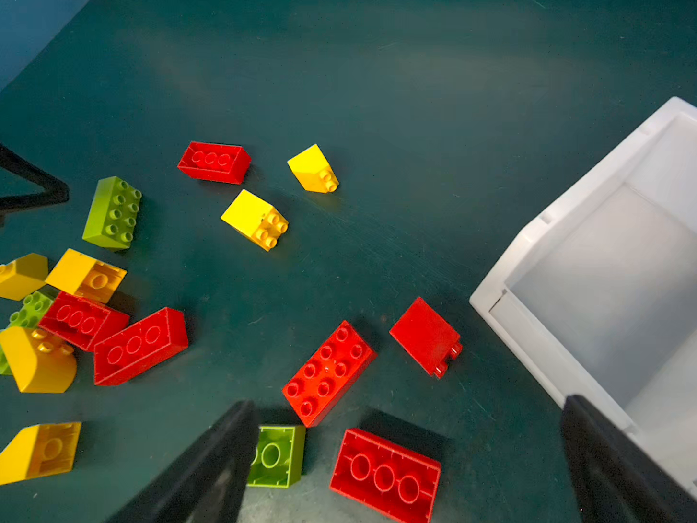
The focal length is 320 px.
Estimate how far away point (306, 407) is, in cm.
22.5
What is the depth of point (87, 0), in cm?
56.3
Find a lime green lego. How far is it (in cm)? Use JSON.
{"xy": [26, 318], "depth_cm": 29.5}
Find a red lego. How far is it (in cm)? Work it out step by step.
Pixel: (345, 355)
Opposite edges: (310, 359), (346, 391)
Size in the image = sqrt((346 - 310)^2 + (391 - 359)^2) = 48 px
Physical size ≈ 3.4 cm
Depth = focal length * physical size / size in the image = 320 * 3.4 / 48 = 22.7 cm
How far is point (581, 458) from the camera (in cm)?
8.4
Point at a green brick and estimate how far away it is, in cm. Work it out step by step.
Pixel: (115, 203)
Opposite edges: (104, 248), (123, 181)
Size in the image = sqrt((123 - 104)^2 + (248 - 181)^2) = 70 px
Physical size ≈ 6.6 cm
Depth = focal length * physical size / size in the image = 320 * 6.6 / 70 = 30.2 cm
